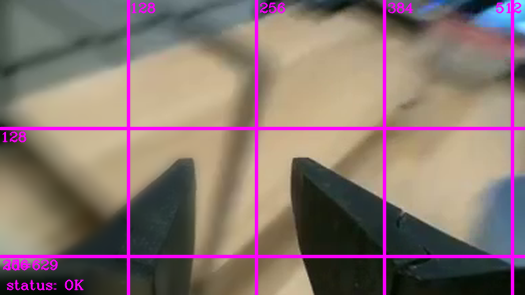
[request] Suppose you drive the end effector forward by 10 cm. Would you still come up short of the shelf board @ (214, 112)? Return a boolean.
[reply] True
